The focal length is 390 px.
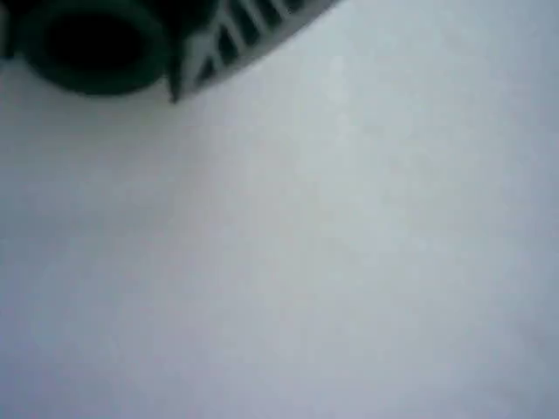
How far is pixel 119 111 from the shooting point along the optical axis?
0.378 feet

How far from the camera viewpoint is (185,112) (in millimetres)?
117

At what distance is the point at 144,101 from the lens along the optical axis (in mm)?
115
